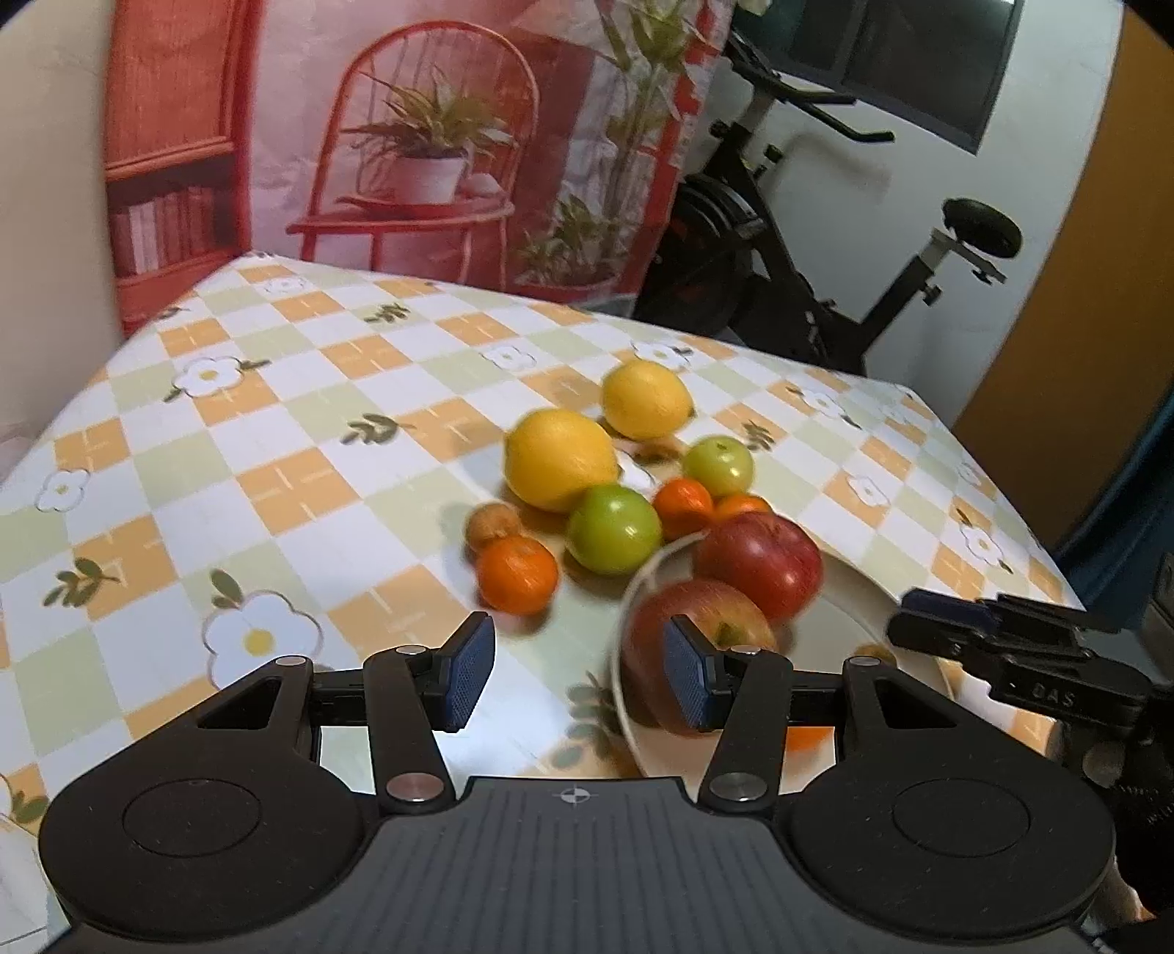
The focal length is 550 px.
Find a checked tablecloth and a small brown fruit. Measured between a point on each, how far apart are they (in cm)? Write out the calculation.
Checked tablecloth: at (294, 478), depth ≈ 28.7 cm
Small brown fruit: at (494, 523), depth ≈ 26.8 cm
Gap in the image plane ≈ 12.4 cm
Depth gap = 28.7 - 26.8 = 1.9 cm
Total distance = √(gap in the image plane² + depth gap²) = √(12.4² + 1.9²) = 12.5 cm
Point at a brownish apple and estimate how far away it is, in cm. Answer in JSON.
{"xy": [700, 599], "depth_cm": 20.8}
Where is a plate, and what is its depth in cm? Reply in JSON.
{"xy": [866, 610], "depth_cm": 29.4}
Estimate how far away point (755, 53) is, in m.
1.05
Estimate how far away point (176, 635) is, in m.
0.20
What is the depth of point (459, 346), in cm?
43.9
